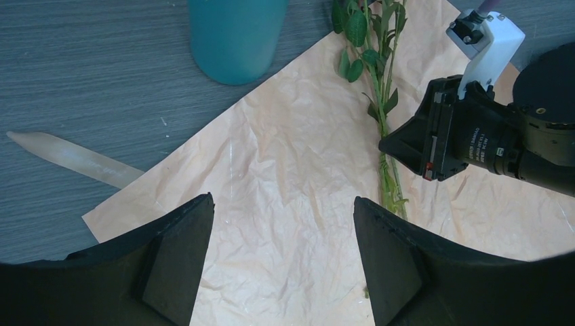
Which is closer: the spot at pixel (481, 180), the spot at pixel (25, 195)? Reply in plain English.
Of the spot at pixel (481, 180) and the spot at pixel (25, 195), nearest the camera position is the spot at pixel (25, 195).
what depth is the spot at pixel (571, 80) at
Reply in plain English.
Measured from the camera, the spot at pixel (571, 80) is 16.6 centimeters away.
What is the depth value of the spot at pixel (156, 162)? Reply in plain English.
The picture puts the spot at pixel (156, 162) at a depth of 32.5 centimeters.
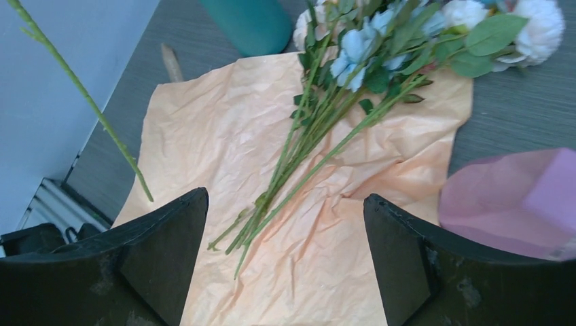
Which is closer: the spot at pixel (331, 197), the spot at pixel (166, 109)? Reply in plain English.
Of the spot at pixel (331, 197) and the spot at pixel (166, 109), nearest the camera position is the spot at pixel (331, 197).
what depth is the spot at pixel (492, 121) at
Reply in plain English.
Measured from the camera, the spot at pixel (492, 121) is 33.4 centimeters away.
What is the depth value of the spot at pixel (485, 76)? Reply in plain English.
The picture puts the spot at pixel (485, 76) at a depth of 35.0 centimeters.
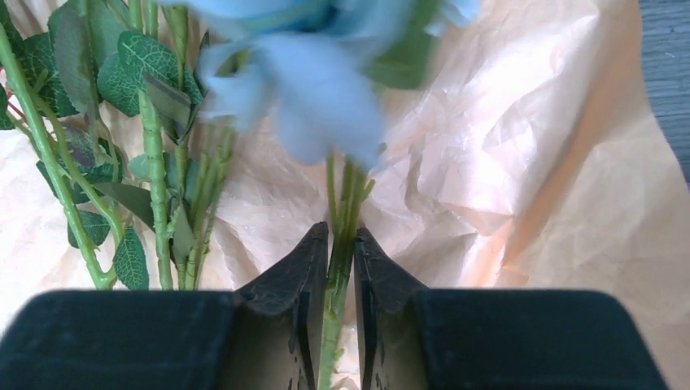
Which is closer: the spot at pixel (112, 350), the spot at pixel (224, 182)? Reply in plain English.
Of the spot at pixel (112, 350) and the spot at pixel (224, 182), nearest the camera position is the spot at pixel (112, 350).
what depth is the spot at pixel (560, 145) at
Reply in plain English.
Measured from the camera, the spot at pixel (560, 145) is 13.1 centimeters away.
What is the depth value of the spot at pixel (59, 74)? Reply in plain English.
The picture puts the spot at pixel (59, 74) at a depth of 12.4 centimeters.
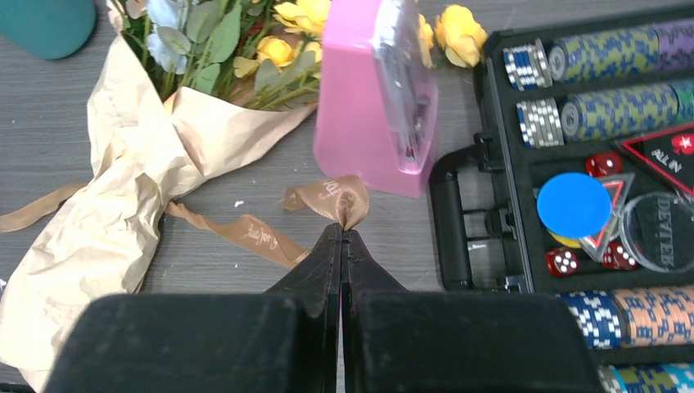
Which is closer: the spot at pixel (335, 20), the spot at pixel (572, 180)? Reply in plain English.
Of the spot at pixel (335, 20) and the spot at pixel (572, 180), nearest the camera position is the spot at pixel (335, 20).
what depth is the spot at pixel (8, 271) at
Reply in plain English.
Measured from the camera, the spot at pixel (8, 271) is 38.5 centimeters away.
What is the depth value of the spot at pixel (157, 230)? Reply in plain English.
The picture puts the spot at pixel (157, 230) at a depth of 35.3 centimeters.
